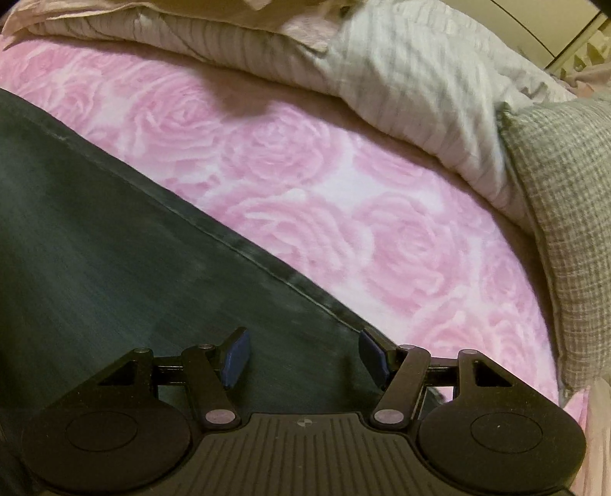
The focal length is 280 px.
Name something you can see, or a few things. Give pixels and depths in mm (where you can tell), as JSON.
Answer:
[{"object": "pants", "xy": [112, 268], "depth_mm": 171}, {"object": "striped quilt", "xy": [401, 87], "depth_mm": 263}, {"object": "checked pillow", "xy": [566, 214]}]

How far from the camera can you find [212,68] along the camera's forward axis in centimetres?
29.8

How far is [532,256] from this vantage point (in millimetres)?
323

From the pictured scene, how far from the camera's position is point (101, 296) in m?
0.16

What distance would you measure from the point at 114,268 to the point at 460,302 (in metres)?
0.31

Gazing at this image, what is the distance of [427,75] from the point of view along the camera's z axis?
25.1cm

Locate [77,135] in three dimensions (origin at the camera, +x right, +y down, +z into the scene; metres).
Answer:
(-0.227, -0.120, 0.208)

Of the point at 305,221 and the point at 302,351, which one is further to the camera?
the point at 305,221

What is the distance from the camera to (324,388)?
0.18 meters

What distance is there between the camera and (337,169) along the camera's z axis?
0.927ft

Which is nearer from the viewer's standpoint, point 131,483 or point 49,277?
point 131,483

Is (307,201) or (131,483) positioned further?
(307,201)

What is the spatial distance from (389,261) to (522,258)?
23.8cm

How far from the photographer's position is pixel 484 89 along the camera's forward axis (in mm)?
252

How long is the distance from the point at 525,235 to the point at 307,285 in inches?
13.48

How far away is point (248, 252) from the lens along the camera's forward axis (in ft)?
0.67

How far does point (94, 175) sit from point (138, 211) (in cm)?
6.5

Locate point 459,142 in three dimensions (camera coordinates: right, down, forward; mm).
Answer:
(175, -123, 281)
